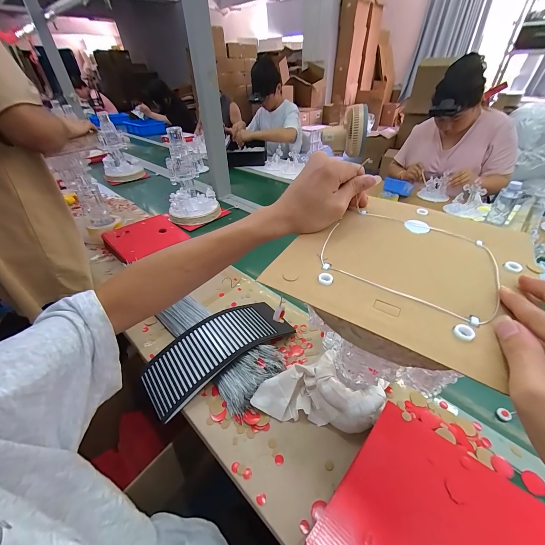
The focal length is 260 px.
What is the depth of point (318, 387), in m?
0.428
